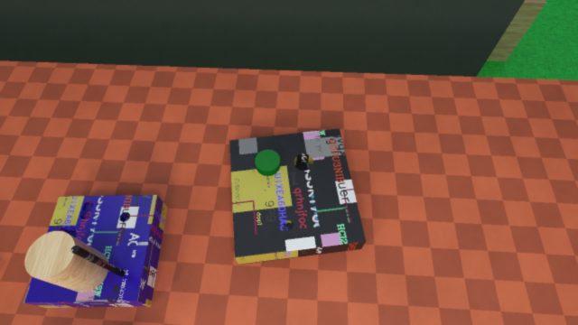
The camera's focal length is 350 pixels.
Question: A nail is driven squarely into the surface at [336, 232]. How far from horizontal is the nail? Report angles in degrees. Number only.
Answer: 90

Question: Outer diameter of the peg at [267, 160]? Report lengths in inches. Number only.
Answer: 1

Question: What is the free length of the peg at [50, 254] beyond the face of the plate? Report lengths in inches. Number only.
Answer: 2

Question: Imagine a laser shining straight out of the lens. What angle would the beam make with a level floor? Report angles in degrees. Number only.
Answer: 60

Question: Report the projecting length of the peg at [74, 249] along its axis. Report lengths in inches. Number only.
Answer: 3

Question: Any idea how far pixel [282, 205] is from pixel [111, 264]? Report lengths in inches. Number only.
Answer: 6

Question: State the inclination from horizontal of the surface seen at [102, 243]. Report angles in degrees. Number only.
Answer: 0

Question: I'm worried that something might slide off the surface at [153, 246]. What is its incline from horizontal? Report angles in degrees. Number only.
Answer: 90

